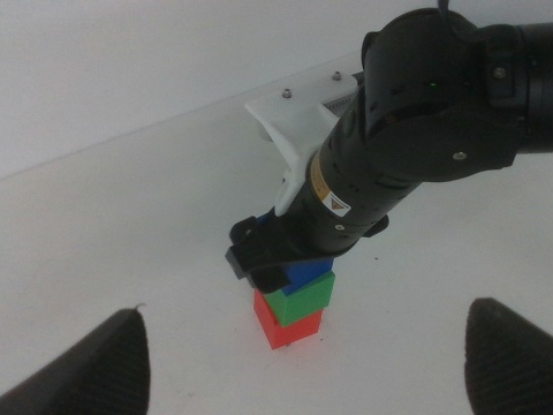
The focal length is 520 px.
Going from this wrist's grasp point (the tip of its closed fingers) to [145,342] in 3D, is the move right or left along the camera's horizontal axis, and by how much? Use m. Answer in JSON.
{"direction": "left", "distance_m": 0.037}

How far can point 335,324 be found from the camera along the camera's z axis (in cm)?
52.1

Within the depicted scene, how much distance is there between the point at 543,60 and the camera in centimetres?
20.4

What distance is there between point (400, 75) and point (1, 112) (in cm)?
51.7

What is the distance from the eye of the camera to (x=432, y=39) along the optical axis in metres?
0.219

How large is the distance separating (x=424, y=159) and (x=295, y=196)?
12.5 cm

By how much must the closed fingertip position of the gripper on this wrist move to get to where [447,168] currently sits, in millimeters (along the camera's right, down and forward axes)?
(68, -46, 112)

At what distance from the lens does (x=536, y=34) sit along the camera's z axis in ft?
0.691

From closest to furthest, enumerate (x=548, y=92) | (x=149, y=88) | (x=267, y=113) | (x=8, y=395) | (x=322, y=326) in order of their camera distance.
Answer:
(x=8, y=395) → (x=548, y=92) → (x=267, y=113) → (x=322, y=326) → (x=149, y=88)

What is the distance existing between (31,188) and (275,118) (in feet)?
1.407

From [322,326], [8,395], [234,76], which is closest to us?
[8,395]

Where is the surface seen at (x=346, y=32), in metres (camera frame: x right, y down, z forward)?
(0.110, -0.275, 0.820)

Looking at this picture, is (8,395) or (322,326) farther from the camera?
(322,326)

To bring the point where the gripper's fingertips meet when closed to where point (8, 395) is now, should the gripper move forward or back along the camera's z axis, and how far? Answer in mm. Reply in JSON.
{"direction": "back", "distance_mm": 35}

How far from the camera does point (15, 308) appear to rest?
535mm

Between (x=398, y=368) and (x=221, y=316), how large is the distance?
18.0 cm

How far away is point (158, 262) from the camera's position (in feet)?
1.874

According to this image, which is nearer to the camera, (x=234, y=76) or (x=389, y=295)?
(x=389, y=295)

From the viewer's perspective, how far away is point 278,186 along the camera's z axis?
646 mm

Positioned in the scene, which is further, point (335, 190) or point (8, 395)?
point (335, 190)

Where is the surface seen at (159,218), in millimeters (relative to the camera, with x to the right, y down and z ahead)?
(-136, 13, 612)

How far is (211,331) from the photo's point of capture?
1.698ft

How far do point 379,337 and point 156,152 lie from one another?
369 millimetres

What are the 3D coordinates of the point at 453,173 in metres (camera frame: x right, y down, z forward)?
(0.080, -0.015, 0.233)

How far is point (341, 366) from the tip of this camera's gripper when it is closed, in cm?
39.7

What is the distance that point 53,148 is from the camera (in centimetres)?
66.0

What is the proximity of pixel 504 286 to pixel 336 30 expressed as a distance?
1.521 ft
